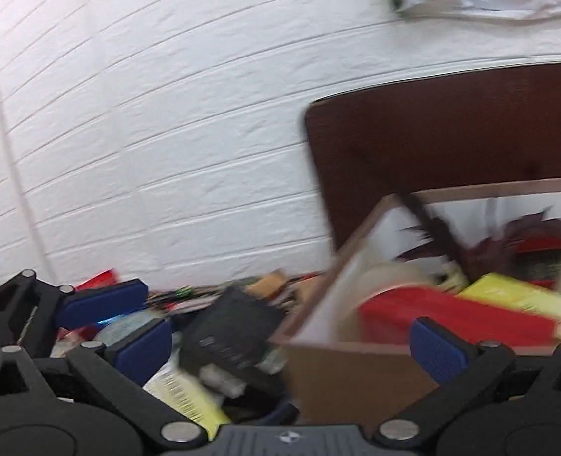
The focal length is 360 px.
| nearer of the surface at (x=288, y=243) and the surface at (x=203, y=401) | The surface at (x=203, y=401) |
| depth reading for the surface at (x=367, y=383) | 7 in |
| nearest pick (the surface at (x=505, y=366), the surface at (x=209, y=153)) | The surface at (x=505, y=366) |
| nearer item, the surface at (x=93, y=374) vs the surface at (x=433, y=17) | The surface at (x=93, y=374) |
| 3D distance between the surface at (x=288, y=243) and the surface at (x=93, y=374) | 20 in |
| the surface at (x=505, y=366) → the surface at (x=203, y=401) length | 10 in |
